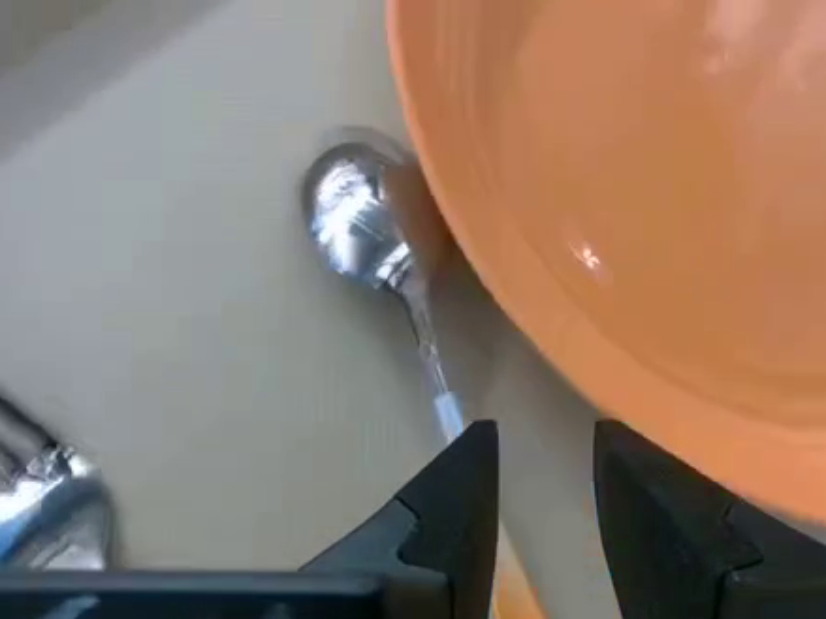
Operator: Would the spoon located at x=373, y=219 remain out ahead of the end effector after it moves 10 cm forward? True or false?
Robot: false
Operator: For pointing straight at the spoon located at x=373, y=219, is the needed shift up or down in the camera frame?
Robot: up
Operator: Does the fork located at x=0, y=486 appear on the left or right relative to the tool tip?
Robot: left
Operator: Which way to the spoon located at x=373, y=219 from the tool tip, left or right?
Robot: left
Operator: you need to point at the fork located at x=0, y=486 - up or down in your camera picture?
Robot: down
